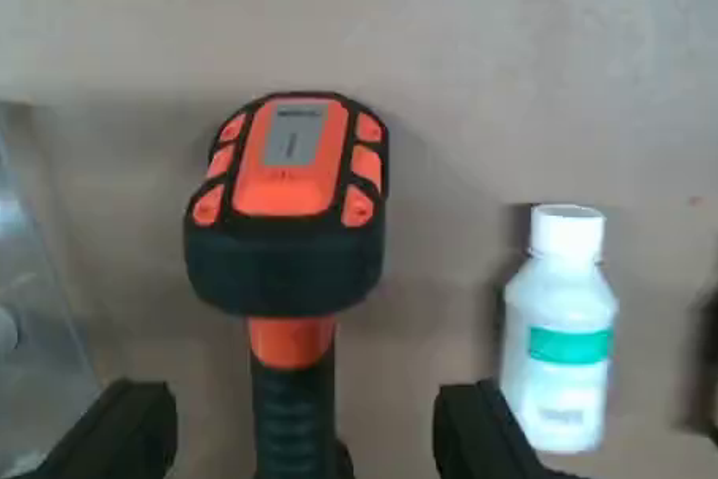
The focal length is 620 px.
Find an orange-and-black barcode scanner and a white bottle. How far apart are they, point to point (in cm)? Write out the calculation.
Orange-and-black barcode scanner: pixel (282, 232), depth: about 19.0 cm
White bottle: pixel (560, 300), depth: about 24.7 cm
Gap across the image: about 11.0 cm
Depth gap = 24.7 - 19.0 = 5.7 cm
Distance = sqrt(gap across the image^2 + depth gap^2) = sqrt(11.0^2 + 5.7^2) = 12.4 cm
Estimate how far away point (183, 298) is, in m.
0.295
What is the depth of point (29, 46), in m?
0.273
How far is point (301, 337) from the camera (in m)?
0.214
